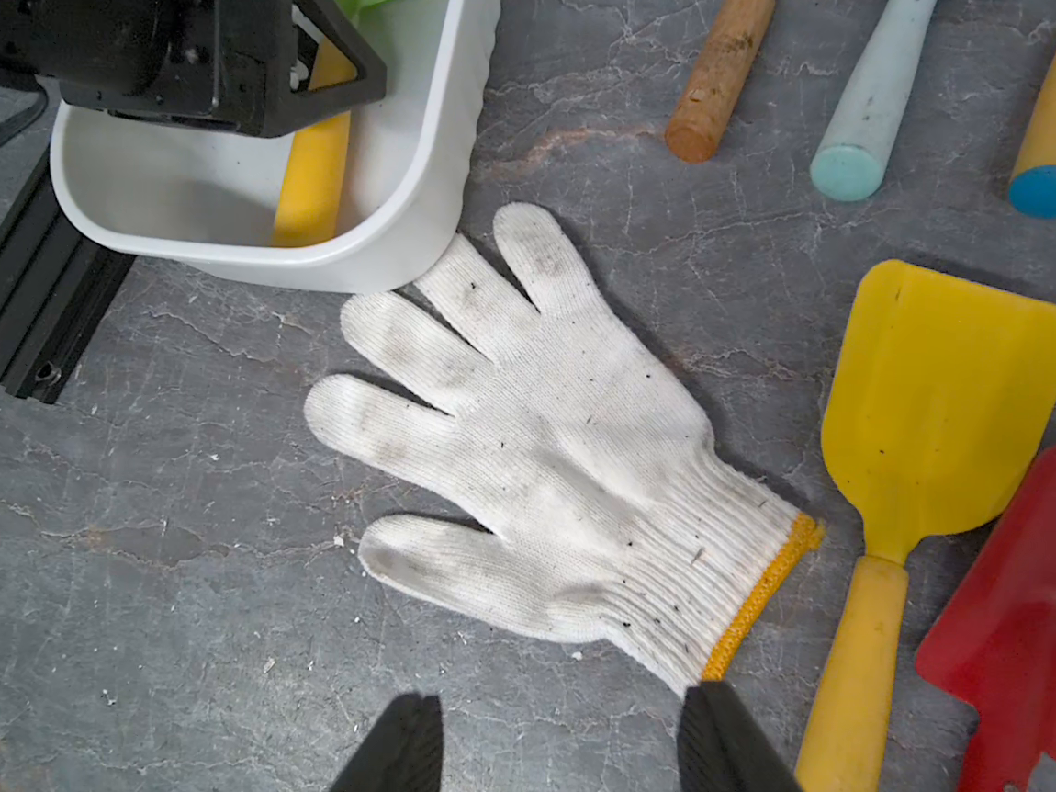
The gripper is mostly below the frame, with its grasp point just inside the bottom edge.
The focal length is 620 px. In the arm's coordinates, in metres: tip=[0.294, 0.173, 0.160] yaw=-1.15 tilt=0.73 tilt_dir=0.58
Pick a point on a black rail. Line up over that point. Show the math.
Black rail: pixel (25, 303)
Going straight down, the gripper lands at: (616, 636)
Error right in the image ~ -0.279 m
Error up in the image ~ 0.133 m
Image right, in the arm's axes = (cos(yaw), sin(yaw)) = (cos(-1.15), sin(-1.15)) = (0.408, -0.913)
Image up, in the arm's axes = (-sin(yaw), cos(yaw)) = (0.913, 0.408)
Move = error right * image right + error up * image up = -0.279 * (0.408, -0.913) + 0.133 * (0.913, 0.408) = (0.008, 0.309) m
Goal = tip + move = (0.294, 0.173) + (0.008, 0.309) = (0.302, 0.482) m
Length of the move = sqrt(0.008**2 + 0.309**2) = 0.309 m
Already lined up (within 0.02 m)? 0.309 >= 0.02, so no
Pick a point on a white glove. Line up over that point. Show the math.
White glove: pixel (551, 446)
Going straight down, the gripper lands at: (616, 636)
Error right in the image ~ -0.026 m
Error up in the image ~ 0.067 m
Image right, in the arm's axes = (cos(yaw), sin(yaw)) = (cos(-1.15), sin(-1.15)) = (0.408, -0.913)
Image up, in the arm's axes = (-sin(yaw), cos(yaw)) = (0.913, 0.408)
Move = error right * image right + error up * image up = -0.026 * (0.408, -0.913) + 0.067 * (0.913, 0.408) = (0.051, 0.051) m
Goal = tip + move = (0.294, 0.173) + (0.051, 0.051) = (0.345, 0.224) m
Length of the move = sqrt(0.051**2 + 0.051**2) = 0.072 m
Already lined up (within 0.02 m)? 0.072 >= 0.02, so no
